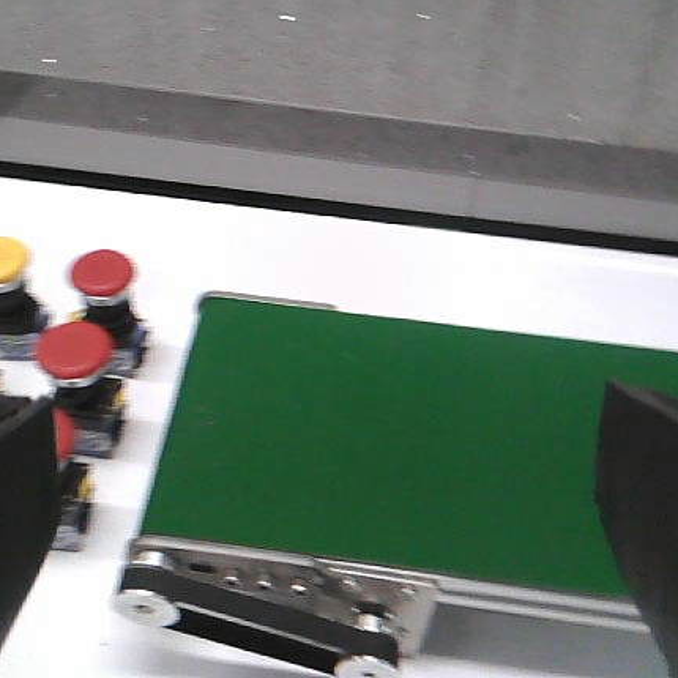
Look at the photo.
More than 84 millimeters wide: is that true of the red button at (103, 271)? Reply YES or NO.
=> NO.
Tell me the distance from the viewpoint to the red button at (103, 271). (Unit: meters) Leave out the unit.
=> 0.438
